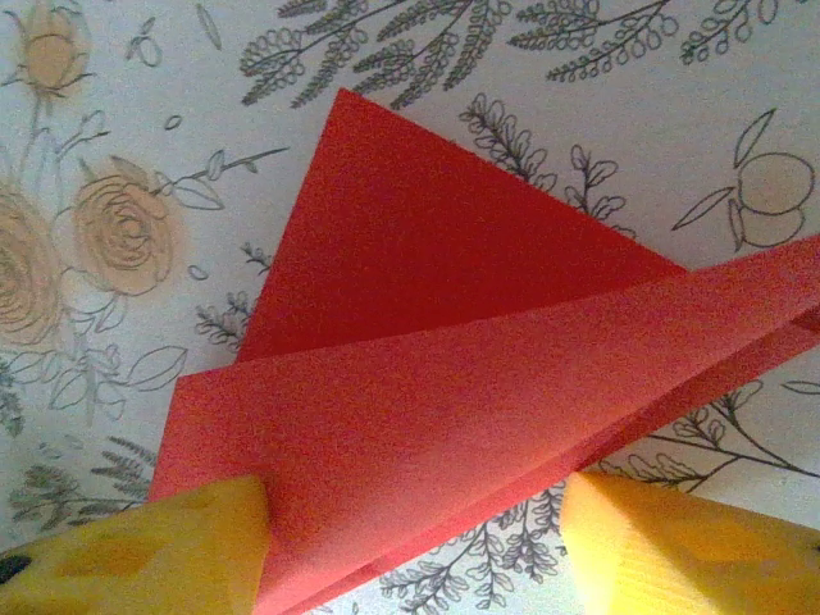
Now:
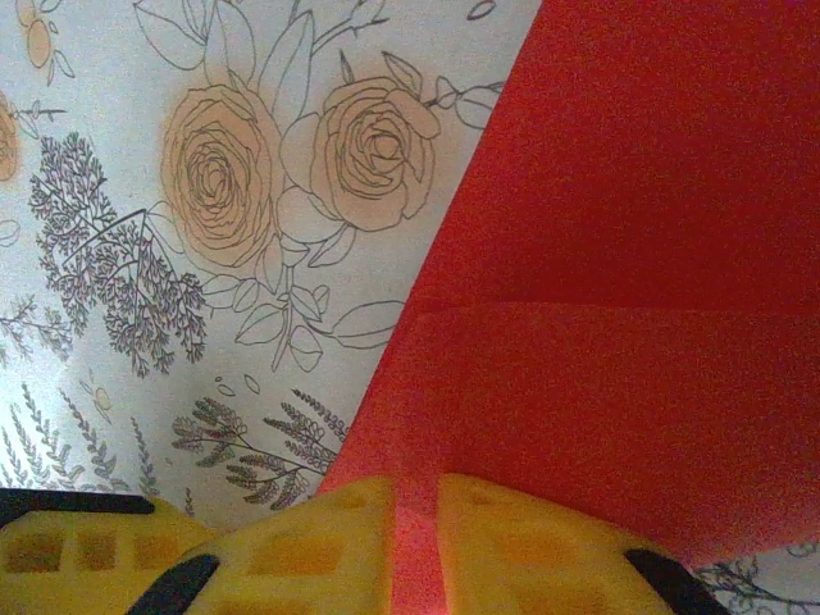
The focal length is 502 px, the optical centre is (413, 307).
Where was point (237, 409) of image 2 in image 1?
[66, 467]
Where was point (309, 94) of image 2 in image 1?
[63, 192]
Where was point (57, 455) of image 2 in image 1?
out of view
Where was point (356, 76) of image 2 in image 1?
[96, 176]
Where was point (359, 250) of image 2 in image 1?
[132, 311]
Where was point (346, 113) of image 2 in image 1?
[96, 205]
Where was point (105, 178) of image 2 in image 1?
out of view
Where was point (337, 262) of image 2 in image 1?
[118, 323]
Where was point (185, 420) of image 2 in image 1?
[19, 492]
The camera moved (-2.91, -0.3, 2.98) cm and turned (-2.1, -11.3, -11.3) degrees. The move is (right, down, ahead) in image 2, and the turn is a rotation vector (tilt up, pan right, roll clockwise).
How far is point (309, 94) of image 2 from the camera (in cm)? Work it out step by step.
Same point in image 1: (63, 192)
Lens distortion: small
With the camera's turn undone = (63, 192) rotated by (2.1, 11.3, 11.3) degrees = (218, 134)
Disparity in x = 218 - 309 = -91 px
Pixels from centre = 218 - 413 = -195 px
Depth = (focal length · move right - pixels from centre · move ahead) / disparity = (502 · (-2.91) - (-195) · 2.98) / (-91) = (-1460.82 - (-581.1)) / (-91) = -879.72 / (-91) = 9.7 cm
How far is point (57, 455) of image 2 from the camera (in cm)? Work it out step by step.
Same point in image 1: out of view, so can't triangulate
Depth by eye ≈ 18.2 cm
